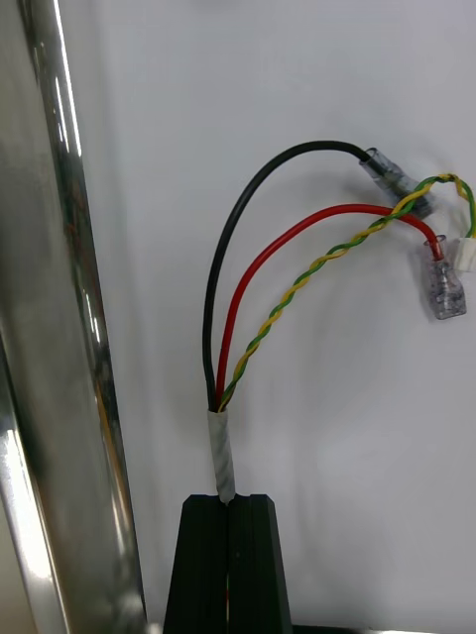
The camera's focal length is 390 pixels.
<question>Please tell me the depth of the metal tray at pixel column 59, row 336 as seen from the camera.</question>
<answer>about 0.10 m</answer>
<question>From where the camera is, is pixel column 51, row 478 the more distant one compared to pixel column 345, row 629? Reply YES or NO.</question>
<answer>NO</answer>
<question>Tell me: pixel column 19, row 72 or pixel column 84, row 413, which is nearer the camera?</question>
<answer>pixel column 19, row 72</answer>
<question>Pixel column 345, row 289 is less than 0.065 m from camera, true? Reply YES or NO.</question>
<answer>NO</answer>
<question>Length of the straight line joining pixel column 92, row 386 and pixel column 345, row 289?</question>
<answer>about 0.08 m</answer>
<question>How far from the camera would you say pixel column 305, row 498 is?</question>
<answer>about 0.13 m</answer>
